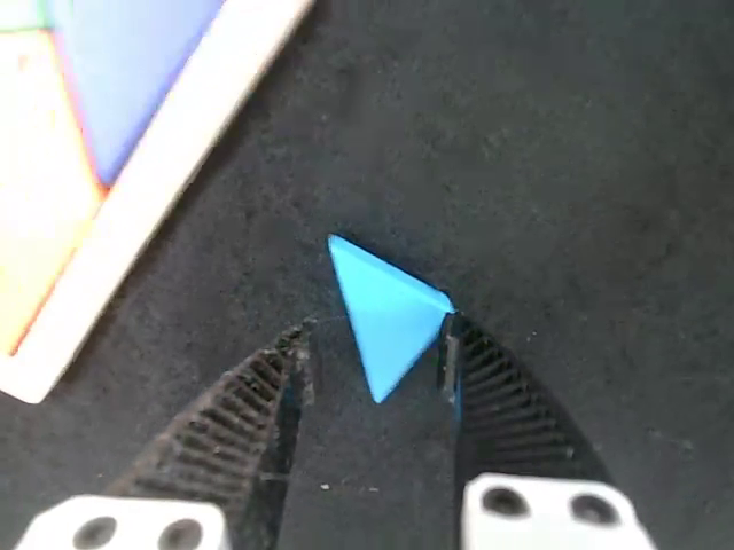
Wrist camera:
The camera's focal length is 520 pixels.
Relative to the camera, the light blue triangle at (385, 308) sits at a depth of 133 mm.
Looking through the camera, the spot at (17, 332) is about 130 mm away.
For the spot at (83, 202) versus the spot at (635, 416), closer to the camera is the spot at (83, 202).
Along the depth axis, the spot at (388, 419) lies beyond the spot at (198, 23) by 47 mm.
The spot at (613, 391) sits 157 mm from the camera.
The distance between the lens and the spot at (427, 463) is 163 mm.
